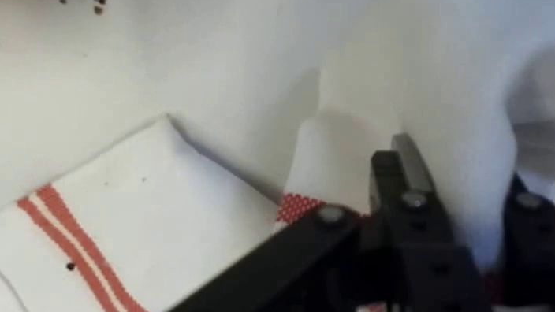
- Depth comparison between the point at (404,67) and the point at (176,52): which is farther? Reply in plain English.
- The point at (176,52) sits farther back.
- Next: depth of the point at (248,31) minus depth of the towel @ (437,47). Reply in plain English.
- About 4.0 inches.
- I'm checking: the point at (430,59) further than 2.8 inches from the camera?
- Yes
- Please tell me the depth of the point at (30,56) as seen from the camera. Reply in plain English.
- 10.0 inches or so.
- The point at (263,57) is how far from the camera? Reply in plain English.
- About 9.6 inches.
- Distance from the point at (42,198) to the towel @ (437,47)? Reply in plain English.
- Just about 8.7 inches.
